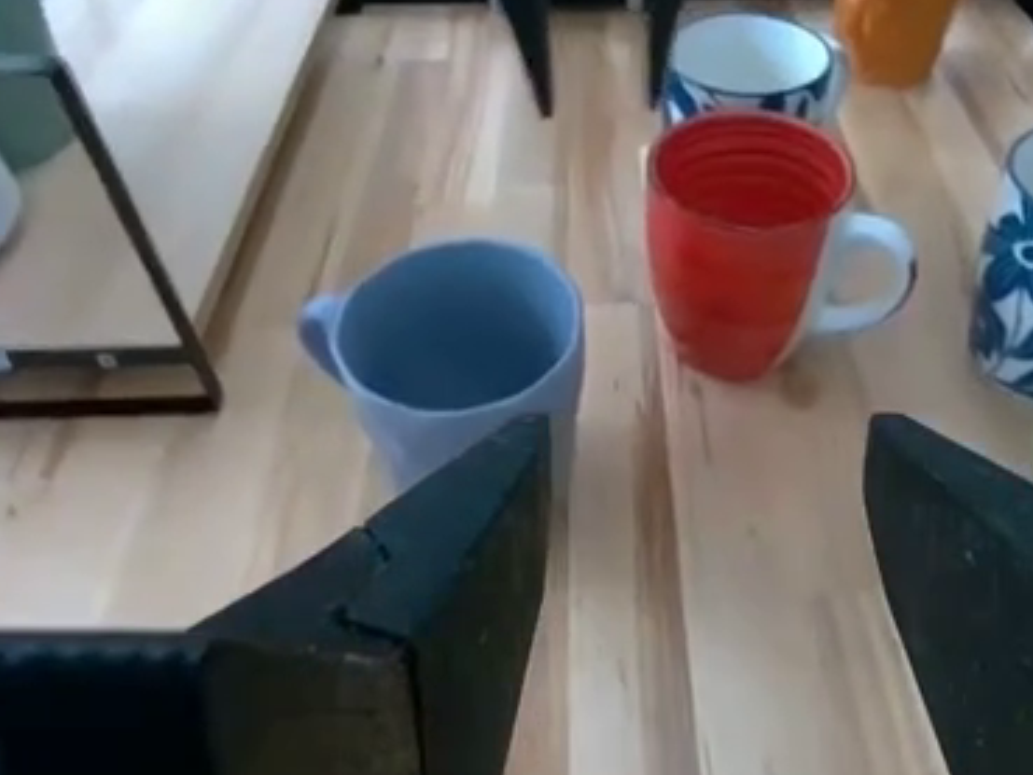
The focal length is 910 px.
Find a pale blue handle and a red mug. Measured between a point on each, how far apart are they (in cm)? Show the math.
Pale blue handle: pixel (317, 317), depth ≈ 34.6 cm
Red mug: pixel (734, 244), depth ≈ 35.8 cm
Gap across the image ≈ 16.3 cm
Depth gap = 35.8 - 34.6 = 1.2 cm
Distance = √(gap across the image² + depth gap²) = √(16.3² + 1.2²) = 16.3 cm
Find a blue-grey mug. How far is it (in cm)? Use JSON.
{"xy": [449, 342], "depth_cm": 37.3}
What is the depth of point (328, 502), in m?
0.38
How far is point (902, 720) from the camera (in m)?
0.32
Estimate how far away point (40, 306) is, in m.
0.40
